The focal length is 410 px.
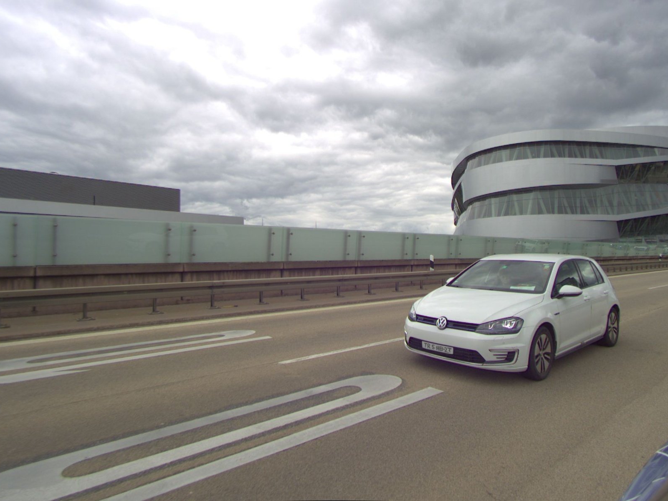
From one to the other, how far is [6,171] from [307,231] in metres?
62.9

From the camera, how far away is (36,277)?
8.52 meters

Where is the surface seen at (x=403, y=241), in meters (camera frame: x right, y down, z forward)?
(2.66, -0.33, 15.86)

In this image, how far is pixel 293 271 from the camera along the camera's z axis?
497 inches

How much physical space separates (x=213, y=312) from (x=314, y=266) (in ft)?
15.0

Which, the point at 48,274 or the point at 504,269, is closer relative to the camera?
the point at 504,269

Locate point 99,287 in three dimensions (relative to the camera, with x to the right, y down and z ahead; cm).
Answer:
(-456, 69, 811)

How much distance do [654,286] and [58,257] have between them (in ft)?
67.2

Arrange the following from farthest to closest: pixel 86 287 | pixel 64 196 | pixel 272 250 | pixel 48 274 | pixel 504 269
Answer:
pixel 64 196 > pixel 272 250 > pixel 48 274 > pixel 86 287 > pixel 504 269

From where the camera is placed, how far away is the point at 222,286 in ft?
32.1

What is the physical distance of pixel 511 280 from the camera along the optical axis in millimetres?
6880

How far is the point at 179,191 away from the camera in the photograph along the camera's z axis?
7463 centimetres

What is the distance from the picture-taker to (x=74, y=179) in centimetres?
6279

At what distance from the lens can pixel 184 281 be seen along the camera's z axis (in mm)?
9147

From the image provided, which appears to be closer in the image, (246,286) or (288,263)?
(246,286)

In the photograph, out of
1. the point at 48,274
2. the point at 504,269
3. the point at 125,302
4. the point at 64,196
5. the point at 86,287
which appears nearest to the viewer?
the point at 504,269

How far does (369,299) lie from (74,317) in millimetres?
7174

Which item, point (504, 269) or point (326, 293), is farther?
point (326, 293)

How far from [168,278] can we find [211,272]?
1096mm

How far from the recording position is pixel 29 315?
27.6ft

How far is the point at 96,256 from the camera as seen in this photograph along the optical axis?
30.5ft

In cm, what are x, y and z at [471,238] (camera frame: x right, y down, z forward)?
(623, -52, 1876)

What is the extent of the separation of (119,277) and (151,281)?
723 millimetres
